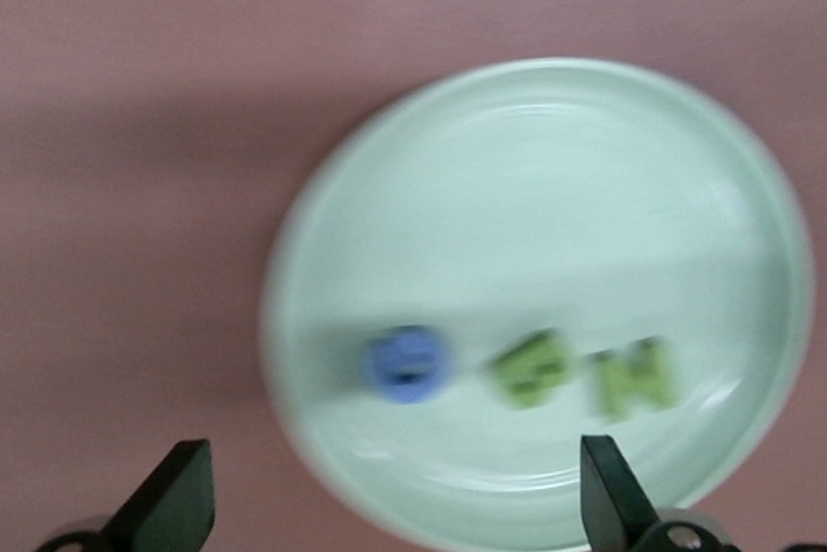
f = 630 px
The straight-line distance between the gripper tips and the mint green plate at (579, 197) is 12.0 cm.
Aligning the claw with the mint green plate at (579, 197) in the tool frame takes 6.6 cm to the right and 5.9 cm up.
